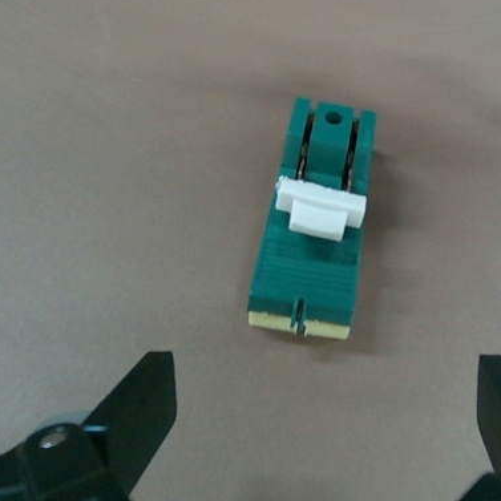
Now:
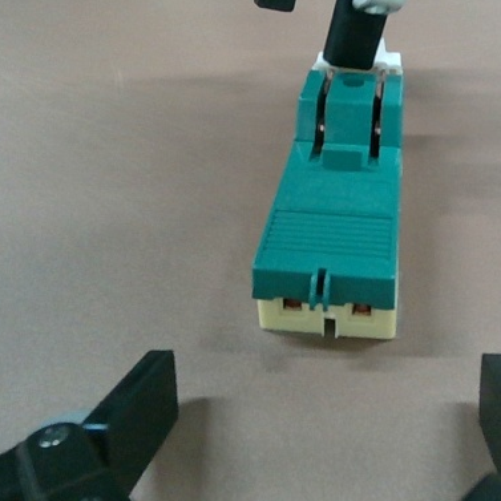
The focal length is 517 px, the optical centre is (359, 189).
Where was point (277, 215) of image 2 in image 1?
[267, 244]
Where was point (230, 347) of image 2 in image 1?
[224, 336]
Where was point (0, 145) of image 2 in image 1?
out of view
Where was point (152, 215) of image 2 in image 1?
[152, 203]
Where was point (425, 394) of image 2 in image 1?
[363, 384]
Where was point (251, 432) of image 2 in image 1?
[242, 405]
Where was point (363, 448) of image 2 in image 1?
[318, 421]
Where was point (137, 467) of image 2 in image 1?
on the gripper
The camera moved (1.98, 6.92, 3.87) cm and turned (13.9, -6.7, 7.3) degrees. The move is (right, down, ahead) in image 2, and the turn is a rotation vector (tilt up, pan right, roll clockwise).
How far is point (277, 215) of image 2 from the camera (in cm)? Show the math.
Same point in image 1: (267, 244)
Lens distortion: small
Corrected for the turn = (267, 244) rotated by (-13.9, 6.7, -7.3) degrees = (341, 383)
Shift in y = 383 − 215 = 168 px
Pixels from centre = 383 − 189 = 194 px
Depth = (focal length × move down − pixels from centre × move ahead) ÷ shift = (517 × 6.92 − 194 × 3.87) ÷ 168 = (3577.64 − 750.78) ÷ 168 = 2826.86 ÷ 168 = 16.8 cm
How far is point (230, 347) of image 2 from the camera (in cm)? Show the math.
Same point in image 1: (224, 336)
Lens distortion: small
Corrected for the turn = (224, 336) rotated by (-13.9, 6.7, -7.3) degrees = (306, 493)
Shift in y = 493 − 347 = 146 px
Pixels from centre = 493 − 189 = 304 px
Depth = (focal length × move down − pixels from centre × move ahead) ÷ shift = (517 × 6.92 − 304 × 3.87) ÷ 146 = (3577.64 − 1176.48) ÷ 146 = 2401.16 ÷ 146 = 16.4 cm
